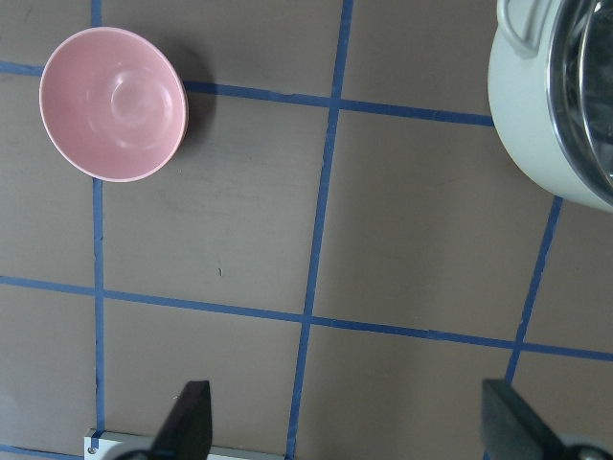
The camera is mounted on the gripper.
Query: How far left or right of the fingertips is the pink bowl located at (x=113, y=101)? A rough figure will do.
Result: 8 in to the left
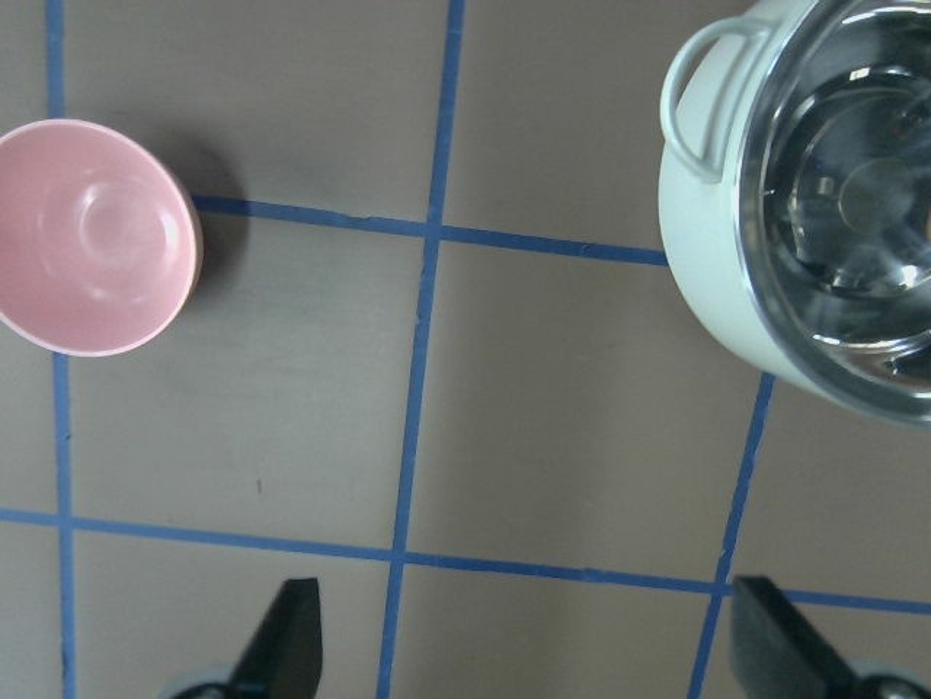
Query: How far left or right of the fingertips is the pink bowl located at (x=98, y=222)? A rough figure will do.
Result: 10 in to the left
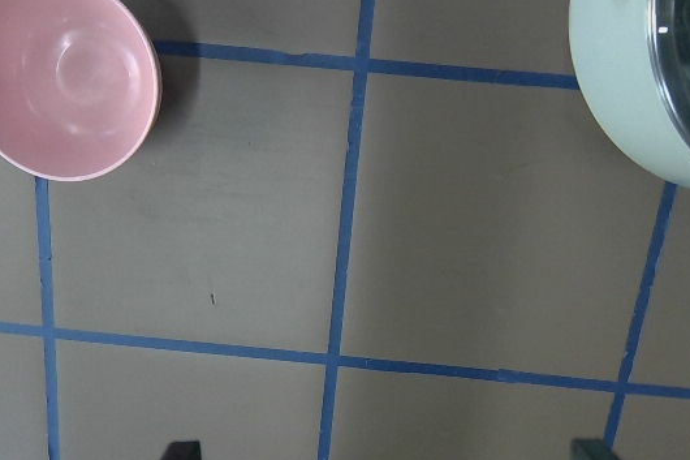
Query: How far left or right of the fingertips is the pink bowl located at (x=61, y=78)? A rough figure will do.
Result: 8 in to the left
